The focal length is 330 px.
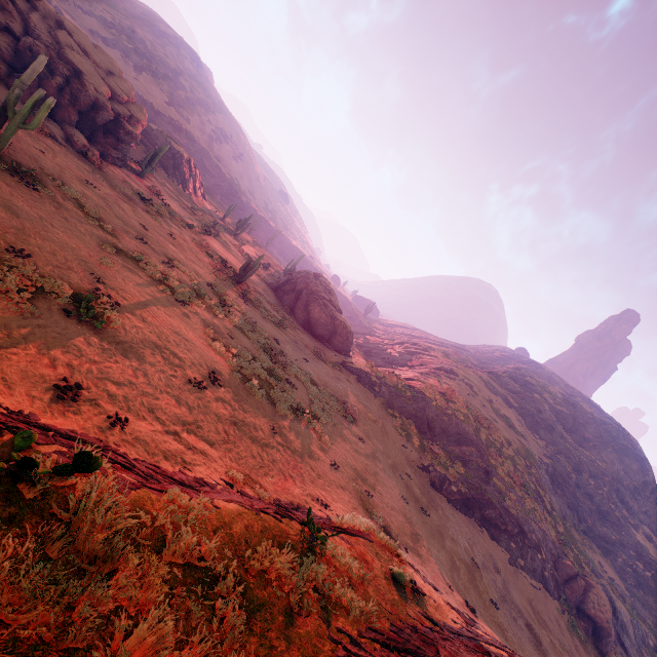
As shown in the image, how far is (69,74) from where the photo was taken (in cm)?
1989

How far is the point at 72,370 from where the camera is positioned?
7.48 m

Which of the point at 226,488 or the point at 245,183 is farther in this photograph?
the point at 245,183

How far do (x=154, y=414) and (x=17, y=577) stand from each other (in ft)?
21.1

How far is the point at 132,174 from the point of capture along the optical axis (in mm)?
26141

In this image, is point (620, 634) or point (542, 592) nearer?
point (542, 592)

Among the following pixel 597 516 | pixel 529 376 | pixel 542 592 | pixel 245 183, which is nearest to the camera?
pixel 542 592

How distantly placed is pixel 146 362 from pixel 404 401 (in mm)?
24142

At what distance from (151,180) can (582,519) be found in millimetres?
60054

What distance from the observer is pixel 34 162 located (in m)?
13.9

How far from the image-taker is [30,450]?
3.04 meters

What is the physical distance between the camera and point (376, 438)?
868 inches

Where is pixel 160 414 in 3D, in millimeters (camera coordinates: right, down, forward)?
(-4359, 2226, 8531)

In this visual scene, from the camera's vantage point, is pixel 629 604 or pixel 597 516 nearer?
pixel 629 604

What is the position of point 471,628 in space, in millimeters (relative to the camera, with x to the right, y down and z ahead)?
(2794, 5859, 6410)

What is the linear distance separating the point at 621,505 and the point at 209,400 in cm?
6051

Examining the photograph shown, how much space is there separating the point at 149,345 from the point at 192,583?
8.66 metres

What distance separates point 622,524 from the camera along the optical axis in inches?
1646

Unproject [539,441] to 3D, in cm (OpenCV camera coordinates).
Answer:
(2956, 1590, 4603)

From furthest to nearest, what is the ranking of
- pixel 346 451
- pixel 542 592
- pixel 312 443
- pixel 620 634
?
pixel 620 634, pixel 542 592, pixel 346 451, pixel 312 443

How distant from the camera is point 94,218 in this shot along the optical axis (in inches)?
573

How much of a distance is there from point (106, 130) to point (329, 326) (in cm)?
2248

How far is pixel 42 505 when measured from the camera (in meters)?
2.78
